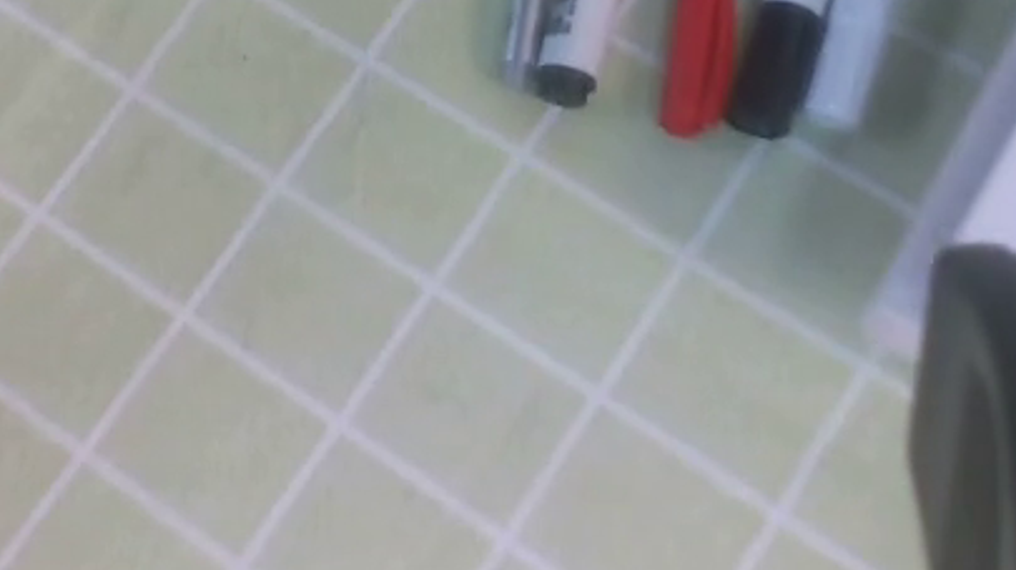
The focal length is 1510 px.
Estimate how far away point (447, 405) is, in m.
0.361
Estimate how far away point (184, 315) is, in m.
0.375
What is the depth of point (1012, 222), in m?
0.302
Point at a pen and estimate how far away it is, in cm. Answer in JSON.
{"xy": [703, 48], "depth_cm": 37.3}
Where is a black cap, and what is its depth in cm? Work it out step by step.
Pixel: (786, 38)
Edge pixels: (758, 133), (796, 6)
Apparent size = √((796 − 758)² + (133 − 6)²) = 133 px
Physical size ≈ 3.3 cm
Depth = focal length × physical size / apparent size = 1510 × 3.3 / 133 = 37.5 cm
